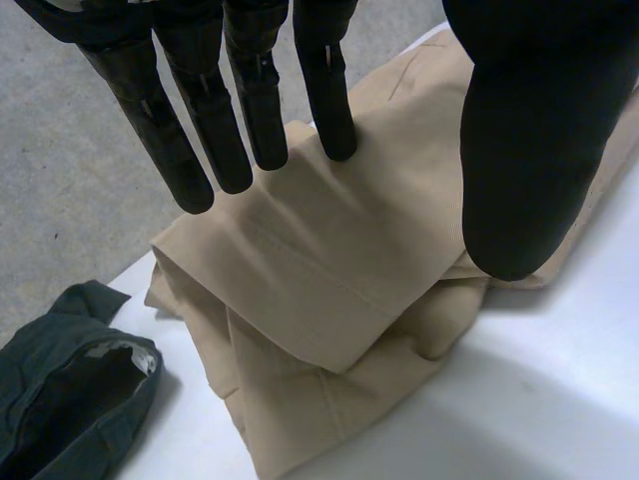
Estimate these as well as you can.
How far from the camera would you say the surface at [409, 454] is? 14.7 centimeters
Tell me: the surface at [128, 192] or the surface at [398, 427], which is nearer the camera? the surface at [398, 427]
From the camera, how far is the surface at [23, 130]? 52.9 centimeters
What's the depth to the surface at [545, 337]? 16.2 centimeters
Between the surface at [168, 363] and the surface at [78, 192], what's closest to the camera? the surface at [168, 363]
